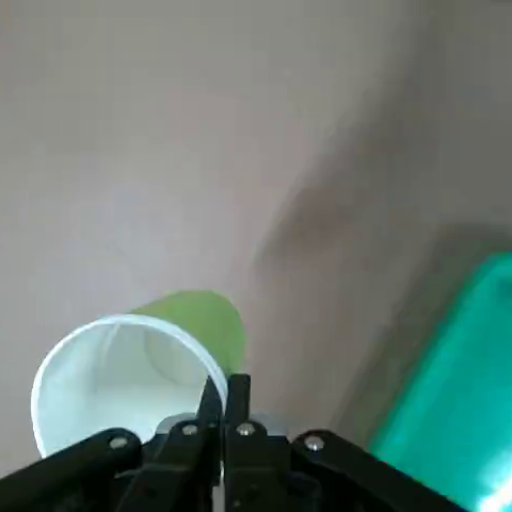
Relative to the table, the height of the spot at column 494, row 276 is 30 millimetres.
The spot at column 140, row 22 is 0 millimetres above the table.
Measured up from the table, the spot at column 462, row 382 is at 15 millimetres.
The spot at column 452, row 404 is 15 millimetres above the table.
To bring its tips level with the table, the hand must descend 210 millimetres.
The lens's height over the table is 355 millimetres.
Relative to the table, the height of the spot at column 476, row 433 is 18 millimetres.
